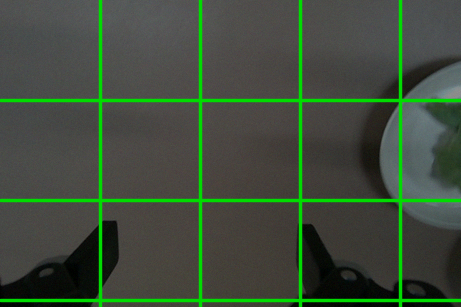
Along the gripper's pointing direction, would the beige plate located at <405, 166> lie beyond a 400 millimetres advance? nope
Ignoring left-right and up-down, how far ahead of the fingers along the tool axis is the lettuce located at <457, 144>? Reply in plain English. Along the gripper's pointing direction, the lettuce located at <457, 144> lies ahead of the fingertips by 183 millimetres.
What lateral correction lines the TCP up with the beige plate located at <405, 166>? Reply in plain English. The TCP must translate sideways to align with the beige plate located at <405, 166>, by 221 millimetres right.
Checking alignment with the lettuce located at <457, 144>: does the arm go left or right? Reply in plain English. To reach the lettuce located at <457, 144>, the hand has to go right.
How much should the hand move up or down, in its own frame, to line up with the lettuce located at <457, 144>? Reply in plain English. The TCP, moving up or down in the tool frame to center on the lettuce located at <457, 144>, needs to go 23 millimetres up.
